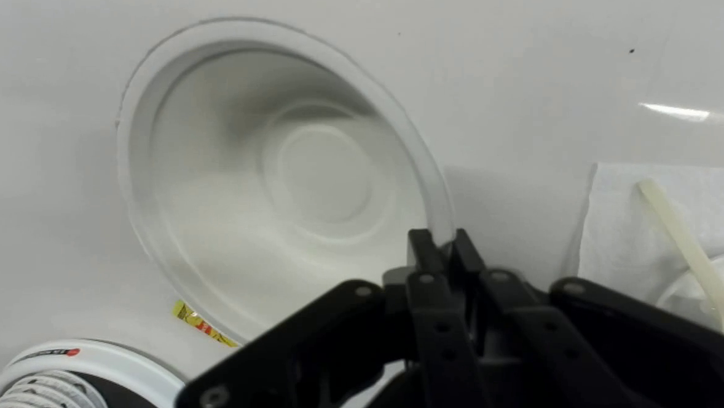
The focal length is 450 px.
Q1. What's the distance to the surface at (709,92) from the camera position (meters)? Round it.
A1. 0.27 meters.

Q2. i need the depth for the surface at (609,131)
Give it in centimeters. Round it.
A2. 29 centimeters.

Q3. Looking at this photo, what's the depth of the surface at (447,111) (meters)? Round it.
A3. 0.30 meters.

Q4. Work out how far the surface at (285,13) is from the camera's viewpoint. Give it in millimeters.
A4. 286 millimeters.

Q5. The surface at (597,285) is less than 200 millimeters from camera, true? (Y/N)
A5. Y.

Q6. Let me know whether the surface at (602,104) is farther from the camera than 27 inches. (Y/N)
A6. N.

